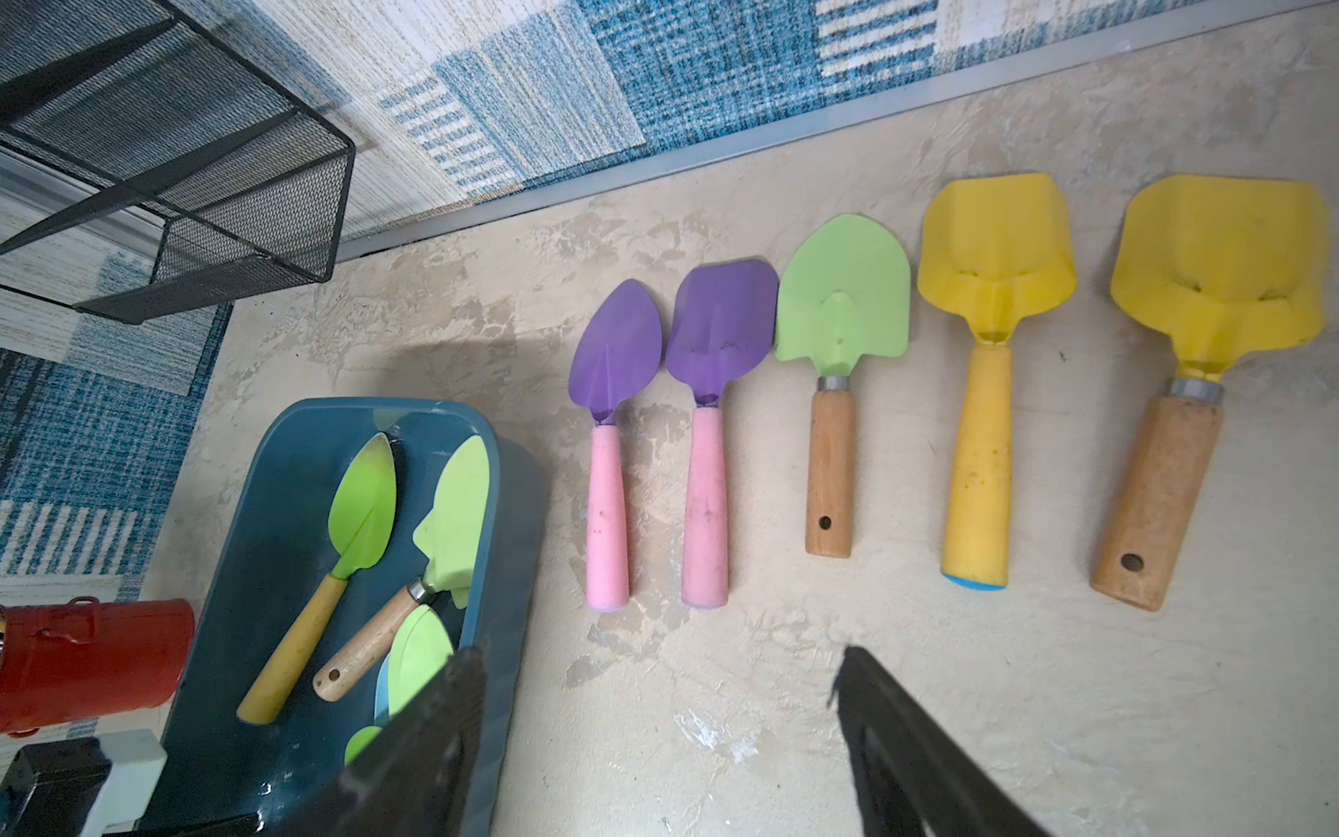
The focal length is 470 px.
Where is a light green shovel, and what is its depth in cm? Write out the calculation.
Pixel: (844, 303)
Edges: (831, 555), (847, 215)
Span in pixels = sqrt((847 - 831)**2 + (555 - 215)**2) = 340 px
Real span ~ 19.2 cm
Depth = focal length * real span / span in pixels = 470 * 19.2 / 340 = 26.5 cm
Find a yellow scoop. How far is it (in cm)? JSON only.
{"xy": [1188, 286], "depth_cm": 19.6}
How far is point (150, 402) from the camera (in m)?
0.59
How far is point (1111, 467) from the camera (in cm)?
21.2
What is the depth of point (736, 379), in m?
0.30
